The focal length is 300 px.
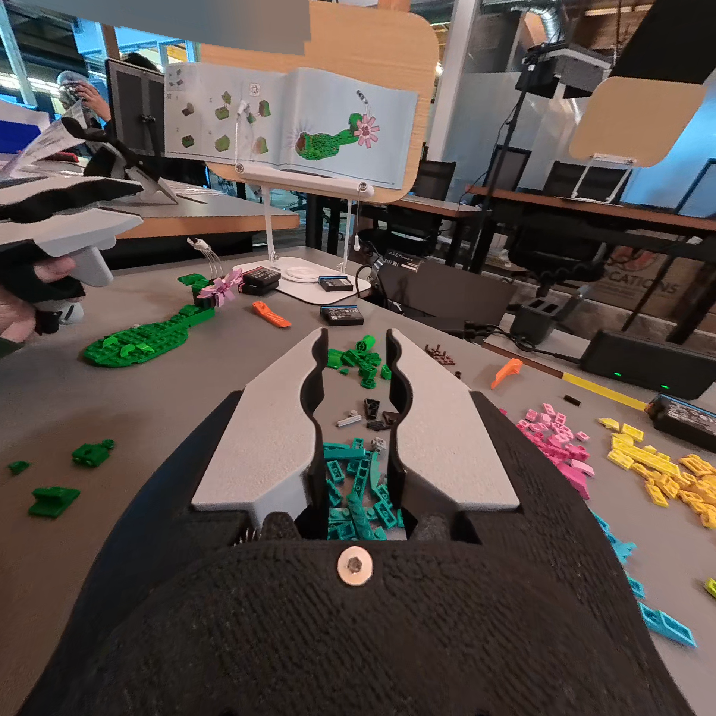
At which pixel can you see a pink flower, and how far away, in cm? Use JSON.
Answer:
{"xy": [220, 288], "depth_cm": 36.4}

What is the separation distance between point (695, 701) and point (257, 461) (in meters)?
0.235

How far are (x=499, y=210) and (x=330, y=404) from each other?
1.569 meters

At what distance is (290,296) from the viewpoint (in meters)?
0.485

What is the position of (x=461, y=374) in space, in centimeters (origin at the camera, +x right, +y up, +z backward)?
(12.3, -2.0, -35.5)

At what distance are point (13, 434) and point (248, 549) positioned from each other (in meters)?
0.275

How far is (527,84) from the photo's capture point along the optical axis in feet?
3.931

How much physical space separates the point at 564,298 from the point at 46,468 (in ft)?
12.351

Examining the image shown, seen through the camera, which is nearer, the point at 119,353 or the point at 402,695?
the point at 402,695

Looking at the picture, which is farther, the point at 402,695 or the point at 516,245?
the point at 516,245

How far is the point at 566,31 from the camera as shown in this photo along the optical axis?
3.538 metres

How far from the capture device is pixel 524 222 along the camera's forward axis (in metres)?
1.420

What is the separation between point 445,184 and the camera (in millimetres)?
2244

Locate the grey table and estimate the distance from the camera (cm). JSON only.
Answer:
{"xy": [155, 395], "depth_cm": 26.1}

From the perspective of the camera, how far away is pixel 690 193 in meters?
1.668

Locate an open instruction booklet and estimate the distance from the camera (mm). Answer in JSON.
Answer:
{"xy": [286, 120], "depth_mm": 438}

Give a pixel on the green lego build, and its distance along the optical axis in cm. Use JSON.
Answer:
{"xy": [139, 343], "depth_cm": 30.5}

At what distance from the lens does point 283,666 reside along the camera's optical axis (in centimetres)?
4.0

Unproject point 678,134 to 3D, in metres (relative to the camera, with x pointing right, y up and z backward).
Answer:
(1.136, 0.793, -1.066)

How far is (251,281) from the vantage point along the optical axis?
46.8cm

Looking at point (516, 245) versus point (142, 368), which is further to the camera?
point (516, 245)
